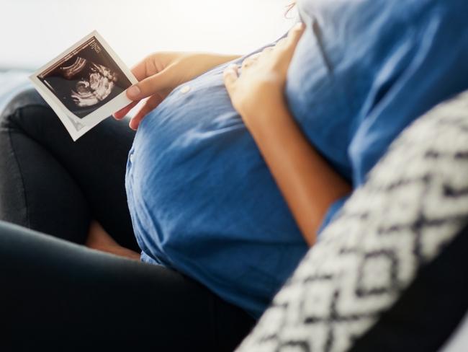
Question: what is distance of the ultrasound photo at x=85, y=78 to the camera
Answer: ~33.7 inches.

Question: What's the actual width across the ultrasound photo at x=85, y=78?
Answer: ~3.7 inches.

